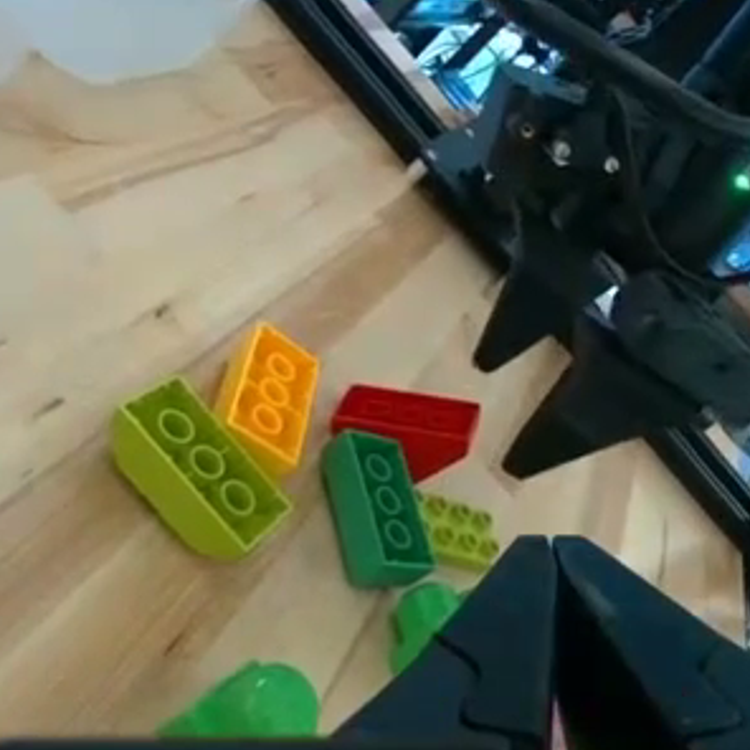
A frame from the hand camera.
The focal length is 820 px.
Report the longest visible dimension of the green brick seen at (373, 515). 69 millimeters
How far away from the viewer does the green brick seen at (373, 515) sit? 336 millimeters
